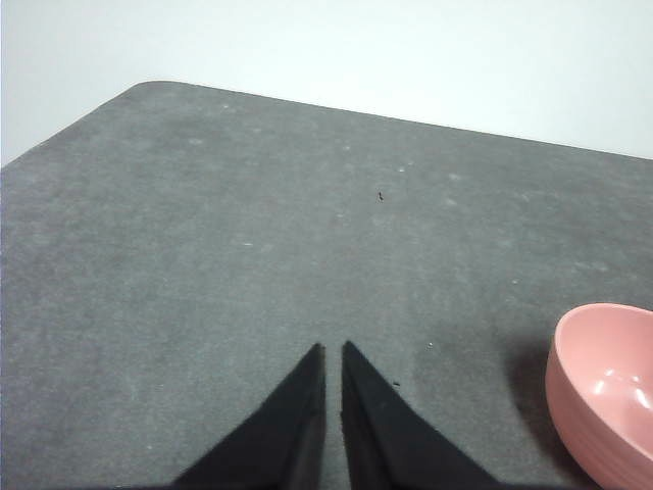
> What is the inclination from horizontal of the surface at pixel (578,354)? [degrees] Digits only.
65
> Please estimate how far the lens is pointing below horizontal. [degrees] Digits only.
33
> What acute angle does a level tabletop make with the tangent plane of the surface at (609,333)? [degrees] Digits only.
65
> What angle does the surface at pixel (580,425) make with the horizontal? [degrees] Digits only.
83
